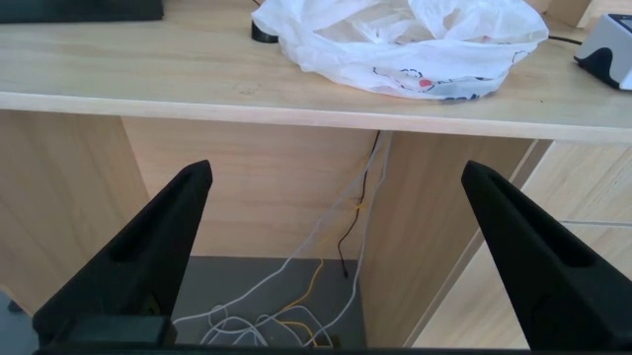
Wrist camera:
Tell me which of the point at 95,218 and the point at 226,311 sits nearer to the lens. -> the point at 95,218
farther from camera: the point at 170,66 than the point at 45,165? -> nope
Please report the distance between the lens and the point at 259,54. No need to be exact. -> approx. 418 mm
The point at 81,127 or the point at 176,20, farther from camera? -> the point at 81,127
